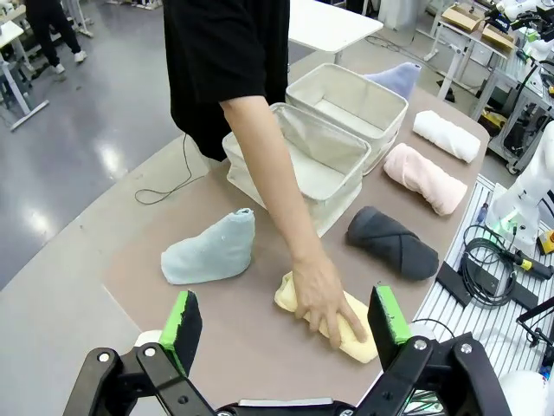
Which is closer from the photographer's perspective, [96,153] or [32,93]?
[96,153]

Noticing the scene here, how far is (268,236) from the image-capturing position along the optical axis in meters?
0.688

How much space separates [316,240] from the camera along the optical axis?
532 millimetres

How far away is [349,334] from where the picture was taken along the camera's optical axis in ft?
1.758

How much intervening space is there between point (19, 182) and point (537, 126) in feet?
13.887

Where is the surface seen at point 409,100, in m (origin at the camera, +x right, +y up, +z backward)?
(0.479, 0.398, -1.004)

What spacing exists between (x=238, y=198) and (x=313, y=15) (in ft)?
4.089

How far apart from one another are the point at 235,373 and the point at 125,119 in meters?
2.323

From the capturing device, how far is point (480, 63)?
295.6 cm

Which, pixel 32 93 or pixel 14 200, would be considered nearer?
pixel 14 200

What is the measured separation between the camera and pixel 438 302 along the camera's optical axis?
75.4 cm

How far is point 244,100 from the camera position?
1.642 ft

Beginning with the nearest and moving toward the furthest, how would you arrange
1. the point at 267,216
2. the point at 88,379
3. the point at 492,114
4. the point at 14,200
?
the point at 88,379
the point at 267,216
the point at 14,200
the point at 492,114

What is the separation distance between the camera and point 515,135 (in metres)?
2.064

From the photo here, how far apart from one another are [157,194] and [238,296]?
4.583 feet

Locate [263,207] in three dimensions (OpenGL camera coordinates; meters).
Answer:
(-0.029, 0.009, -0.728)

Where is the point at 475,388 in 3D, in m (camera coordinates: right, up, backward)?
(0.059, -0.053, -0.069)

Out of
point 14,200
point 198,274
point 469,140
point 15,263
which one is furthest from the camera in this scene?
point 14,200

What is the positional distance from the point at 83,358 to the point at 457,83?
390.2cm

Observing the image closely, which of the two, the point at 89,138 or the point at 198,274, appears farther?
the point at 89,138

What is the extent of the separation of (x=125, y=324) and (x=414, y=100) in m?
1.598

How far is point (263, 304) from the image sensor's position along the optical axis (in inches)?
23.72

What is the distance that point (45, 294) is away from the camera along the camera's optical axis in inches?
54.88
